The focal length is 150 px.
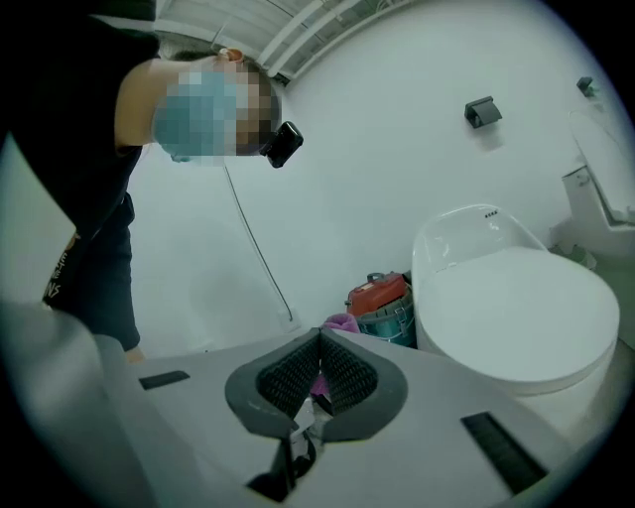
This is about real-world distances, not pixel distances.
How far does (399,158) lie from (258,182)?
0.819 meters

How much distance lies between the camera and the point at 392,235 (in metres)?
0.856

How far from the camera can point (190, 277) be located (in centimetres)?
38.6

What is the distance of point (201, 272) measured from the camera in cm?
41.8

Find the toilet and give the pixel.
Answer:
[516,299]

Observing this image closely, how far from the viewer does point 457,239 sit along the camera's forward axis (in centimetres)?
40.8

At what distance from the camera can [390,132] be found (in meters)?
0.748

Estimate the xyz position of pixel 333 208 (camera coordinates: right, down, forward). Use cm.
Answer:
(11.0, -31.7, 107.6)

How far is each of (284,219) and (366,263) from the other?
0.597 meters

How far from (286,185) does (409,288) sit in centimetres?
85.6

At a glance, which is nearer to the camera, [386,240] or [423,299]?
[423,299]

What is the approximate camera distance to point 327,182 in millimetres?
1076

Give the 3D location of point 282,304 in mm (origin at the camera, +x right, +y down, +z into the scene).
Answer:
(-153, 218, 600)

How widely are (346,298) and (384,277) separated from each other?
1.210ft

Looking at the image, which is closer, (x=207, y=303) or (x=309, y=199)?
(x=207, y=303)

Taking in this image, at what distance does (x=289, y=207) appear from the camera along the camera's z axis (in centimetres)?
79.8

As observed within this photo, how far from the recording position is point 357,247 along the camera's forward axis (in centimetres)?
100.2
